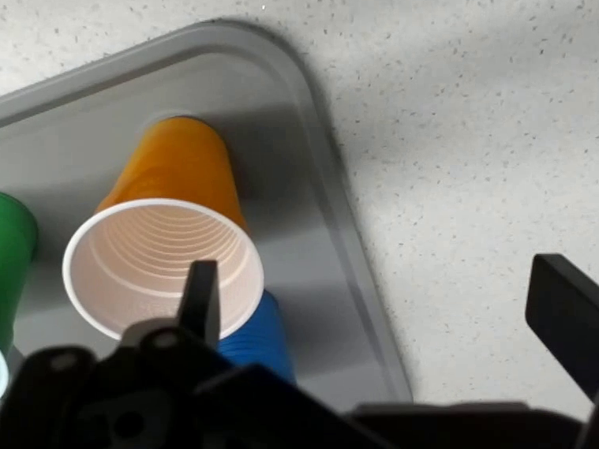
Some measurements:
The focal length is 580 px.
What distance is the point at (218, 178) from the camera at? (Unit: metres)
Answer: 0.287 m
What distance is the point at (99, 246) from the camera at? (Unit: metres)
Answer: 0.273 m
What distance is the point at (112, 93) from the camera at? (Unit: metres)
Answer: 0.333 m
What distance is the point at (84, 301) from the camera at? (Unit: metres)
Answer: 0.269 m
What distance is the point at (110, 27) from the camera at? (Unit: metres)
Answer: 0.312 m
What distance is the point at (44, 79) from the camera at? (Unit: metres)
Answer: 0.326 m
